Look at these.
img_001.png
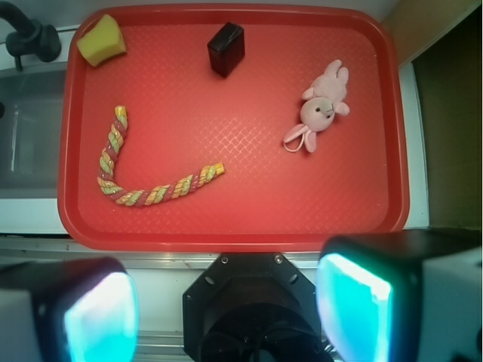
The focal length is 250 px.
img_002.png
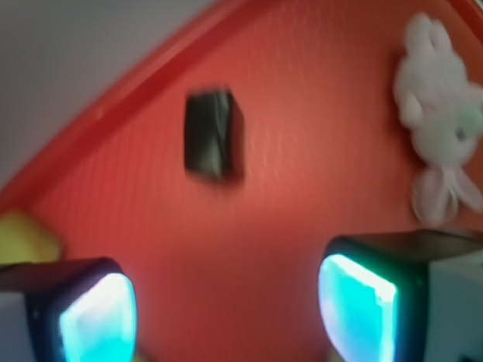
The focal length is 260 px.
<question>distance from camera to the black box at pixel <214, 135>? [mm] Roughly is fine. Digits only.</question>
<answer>111</answer>
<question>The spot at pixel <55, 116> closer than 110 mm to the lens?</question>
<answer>No</answer>
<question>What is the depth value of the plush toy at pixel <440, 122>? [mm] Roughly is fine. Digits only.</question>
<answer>125</answer>
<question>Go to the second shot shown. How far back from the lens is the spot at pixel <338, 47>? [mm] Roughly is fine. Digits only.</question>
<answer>158</answer>
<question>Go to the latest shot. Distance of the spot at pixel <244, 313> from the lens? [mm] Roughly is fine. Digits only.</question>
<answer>152</answer>
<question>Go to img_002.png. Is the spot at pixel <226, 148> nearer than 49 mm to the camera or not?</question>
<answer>No</answer>
